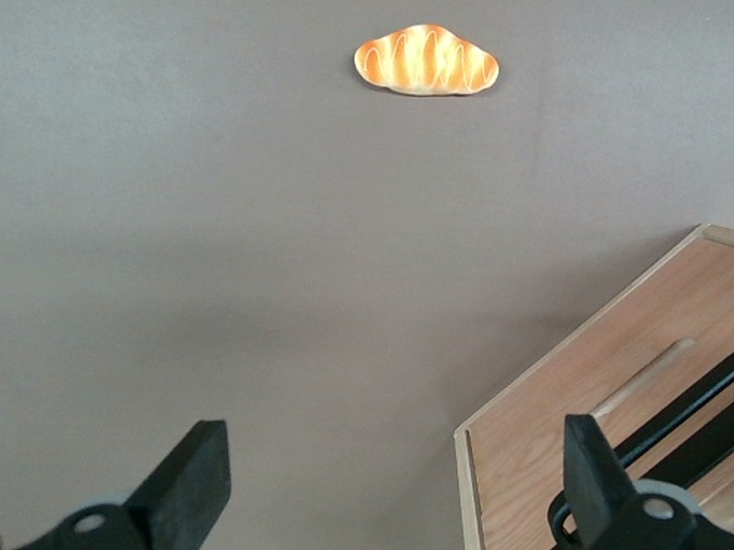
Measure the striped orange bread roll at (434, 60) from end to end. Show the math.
Real size ≈ 13.0 cm
Edge pixels: (355, 60), (494, 60)
Size in pixels = 494 − 355 = 139 px
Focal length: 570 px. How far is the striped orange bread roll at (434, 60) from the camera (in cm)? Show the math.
Depth = focal length × real size / size in pixels = 570 × 13.0 / 139 = 53.3 cm
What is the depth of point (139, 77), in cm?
54.7
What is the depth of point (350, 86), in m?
0.553
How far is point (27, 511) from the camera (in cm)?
59.5
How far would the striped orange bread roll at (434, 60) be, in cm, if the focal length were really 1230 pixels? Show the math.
Depth = focal length × real size / size in pixels = 1230 × 13.0 / 139 = 115.0 cm
